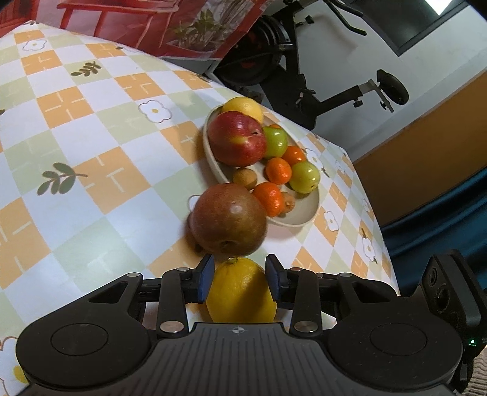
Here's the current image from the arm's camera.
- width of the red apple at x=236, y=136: 5.9 cm
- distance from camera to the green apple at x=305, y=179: 30.3 cm
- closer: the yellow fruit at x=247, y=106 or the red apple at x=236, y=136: the red apple
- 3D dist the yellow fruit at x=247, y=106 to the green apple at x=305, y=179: 12.5 cm
